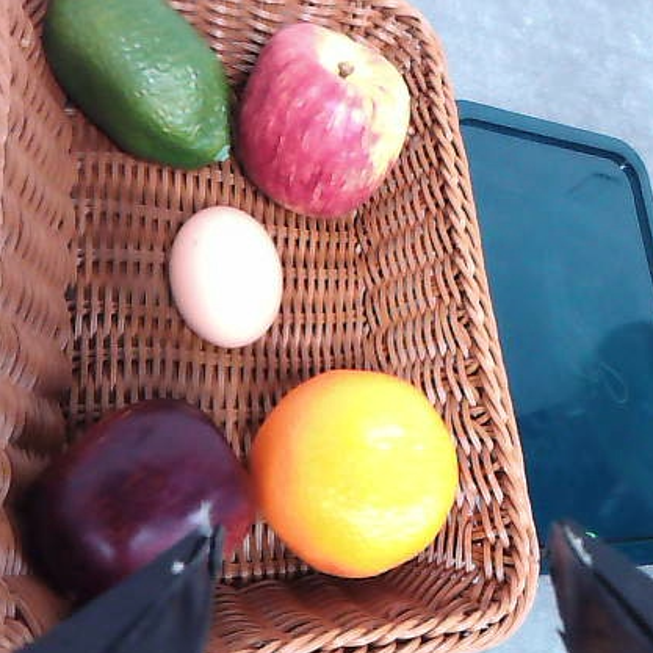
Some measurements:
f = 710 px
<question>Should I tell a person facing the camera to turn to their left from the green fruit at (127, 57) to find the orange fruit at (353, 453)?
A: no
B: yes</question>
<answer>B</answer>
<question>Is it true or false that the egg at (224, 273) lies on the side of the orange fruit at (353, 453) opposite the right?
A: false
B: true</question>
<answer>B</answer>
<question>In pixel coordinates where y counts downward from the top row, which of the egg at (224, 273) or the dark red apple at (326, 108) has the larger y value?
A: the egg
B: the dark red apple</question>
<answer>A</answer>
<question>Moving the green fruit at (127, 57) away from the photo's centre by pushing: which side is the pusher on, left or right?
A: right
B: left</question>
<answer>A</answer>
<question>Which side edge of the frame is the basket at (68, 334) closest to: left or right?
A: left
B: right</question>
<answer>A</answer>
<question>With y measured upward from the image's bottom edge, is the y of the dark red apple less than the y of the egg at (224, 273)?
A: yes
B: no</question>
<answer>B</answer>
